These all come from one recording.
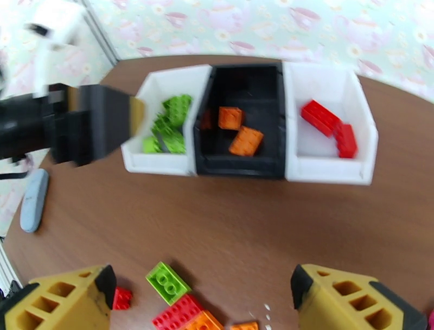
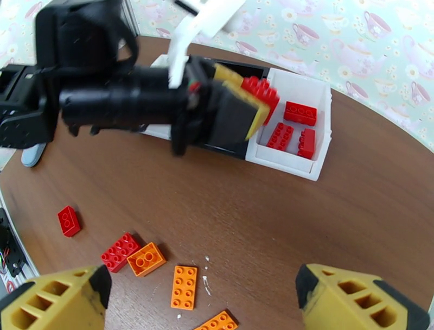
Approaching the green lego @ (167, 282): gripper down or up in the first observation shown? Down
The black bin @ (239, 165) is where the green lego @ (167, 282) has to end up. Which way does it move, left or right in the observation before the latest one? Right
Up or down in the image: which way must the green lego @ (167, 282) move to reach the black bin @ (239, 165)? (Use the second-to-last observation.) Up
